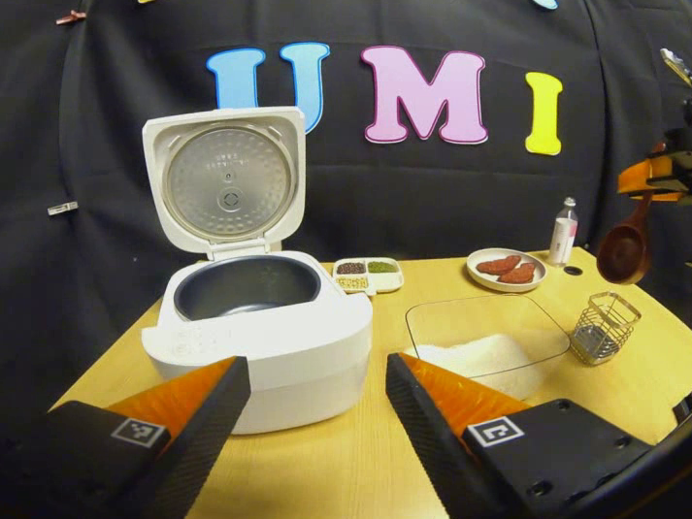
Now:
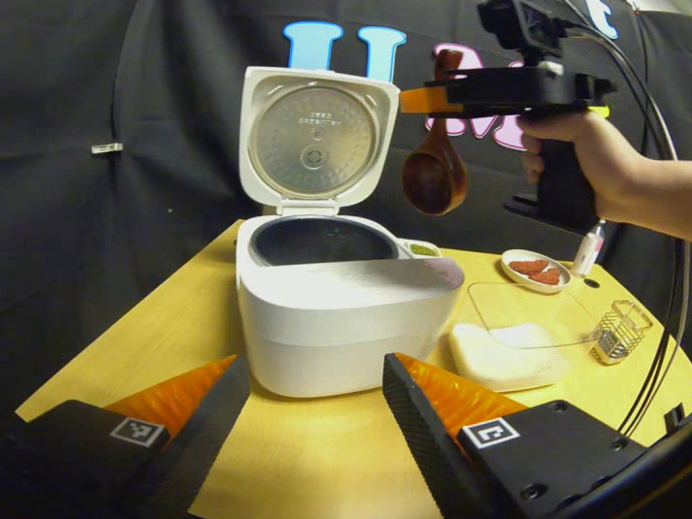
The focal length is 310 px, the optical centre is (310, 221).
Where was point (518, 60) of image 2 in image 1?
[452, 50]
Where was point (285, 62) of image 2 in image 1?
[212, 98]
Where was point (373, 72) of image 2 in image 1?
[301, 91]
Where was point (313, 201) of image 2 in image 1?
[241, 242]
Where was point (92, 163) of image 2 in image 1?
[52, 224]
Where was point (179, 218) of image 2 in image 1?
[146, 267]
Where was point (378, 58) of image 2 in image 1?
[305, 76]
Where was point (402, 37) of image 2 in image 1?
[325, 49]
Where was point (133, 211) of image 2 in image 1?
[100, 263]
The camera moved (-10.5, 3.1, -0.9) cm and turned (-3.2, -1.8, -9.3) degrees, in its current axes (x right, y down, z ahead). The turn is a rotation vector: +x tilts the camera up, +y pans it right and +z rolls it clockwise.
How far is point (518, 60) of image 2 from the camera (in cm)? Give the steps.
Match in image 1: (452, 50)
Lens distortion: too large to triangulate
Depth by eye ≈ 62.8 cm
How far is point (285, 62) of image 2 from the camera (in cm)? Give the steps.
Match in image 1: (212, 98)
Lens distortion: too large to triangulate
Depth by eye ≈ 74.4 cm
